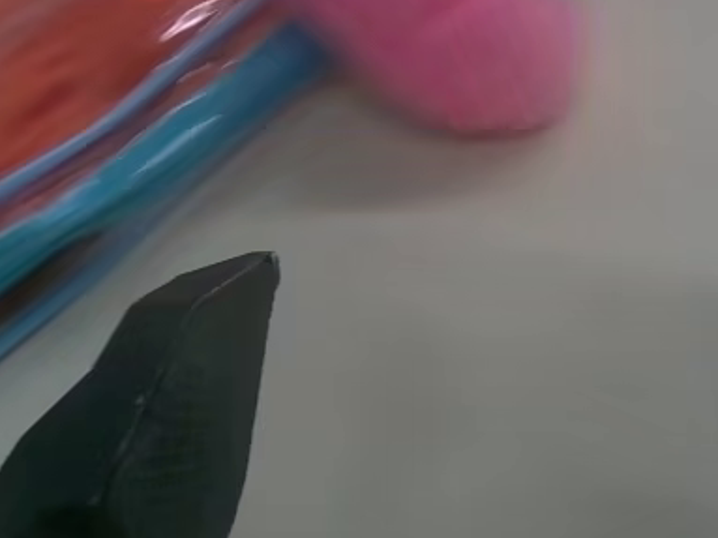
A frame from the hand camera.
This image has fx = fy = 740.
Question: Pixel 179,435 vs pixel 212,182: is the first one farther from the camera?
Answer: no

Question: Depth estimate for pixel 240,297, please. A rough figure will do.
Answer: roughly 9 cm

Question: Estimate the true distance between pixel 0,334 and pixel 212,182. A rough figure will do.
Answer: roughly 6 cm

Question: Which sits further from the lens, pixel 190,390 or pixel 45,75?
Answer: pixel 45,75

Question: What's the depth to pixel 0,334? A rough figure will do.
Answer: roughly 18 cm

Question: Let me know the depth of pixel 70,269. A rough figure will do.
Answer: roughly 18 cm

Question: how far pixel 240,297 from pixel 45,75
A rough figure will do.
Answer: roughly 14 cm

